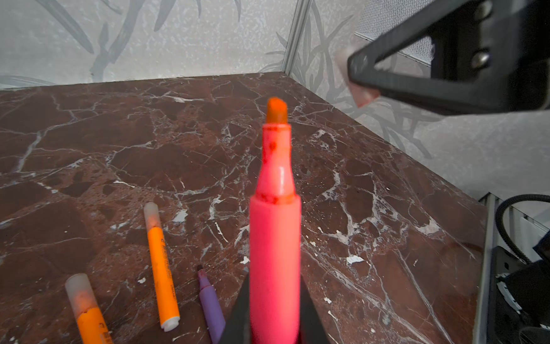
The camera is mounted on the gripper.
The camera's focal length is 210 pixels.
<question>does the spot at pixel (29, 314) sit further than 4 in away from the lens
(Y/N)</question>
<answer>Y</answer>
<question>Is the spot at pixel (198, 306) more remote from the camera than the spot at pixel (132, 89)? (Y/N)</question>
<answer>N</answer>
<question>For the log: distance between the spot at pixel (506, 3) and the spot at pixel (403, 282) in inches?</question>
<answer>roughly 11.9 in</answer>
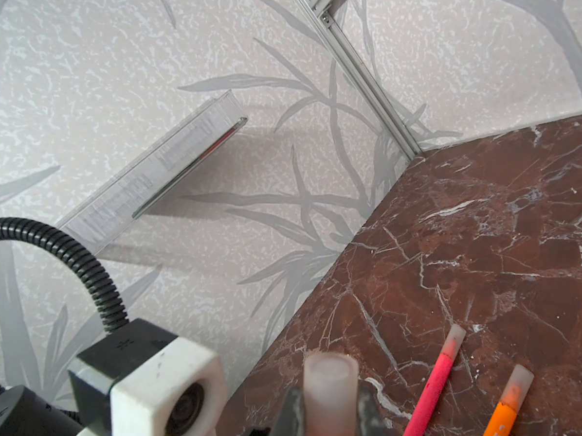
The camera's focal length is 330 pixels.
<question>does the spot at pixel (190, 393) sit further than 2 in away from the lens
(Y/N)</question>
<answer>Y</answer>
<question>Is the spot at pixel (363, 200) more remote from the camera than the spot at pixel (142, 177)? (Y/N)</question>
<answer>Y</answer>
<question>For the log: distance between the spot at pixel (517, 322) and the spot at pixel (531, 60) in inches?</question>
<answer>roughly 16.1 in</answer>
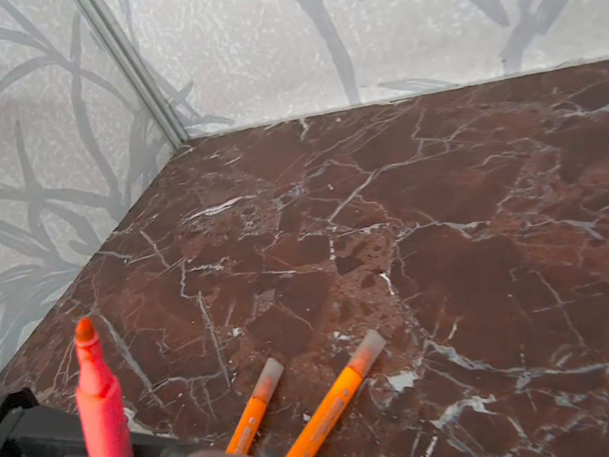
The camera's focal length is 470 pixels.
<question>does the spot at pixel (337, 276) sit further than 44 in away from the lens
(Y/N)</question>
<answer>N</answer>
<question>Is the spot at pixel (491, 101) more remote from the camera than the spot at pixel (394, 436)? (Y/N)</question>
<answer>Y</answer>
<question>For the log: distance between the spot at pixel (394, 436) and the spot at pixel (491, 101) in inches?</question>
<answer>roughly 14.6 in</answer>
